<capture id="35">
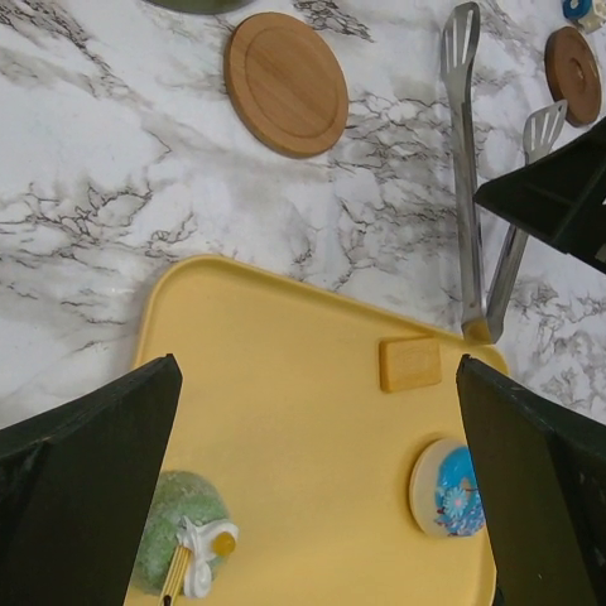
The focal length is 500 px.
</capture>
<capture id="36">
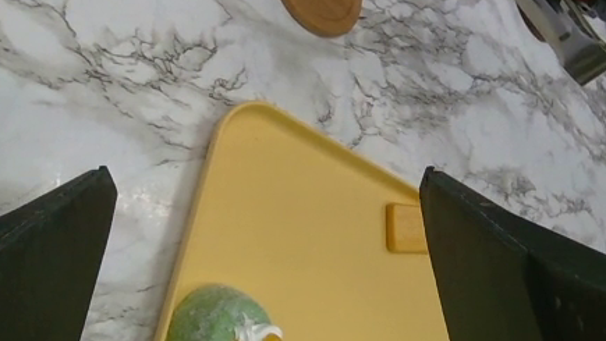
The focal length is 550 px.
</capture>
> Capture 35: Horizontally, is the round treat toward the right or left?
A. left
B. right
B
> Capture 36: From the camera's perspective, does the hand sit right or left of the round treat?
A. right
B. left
A
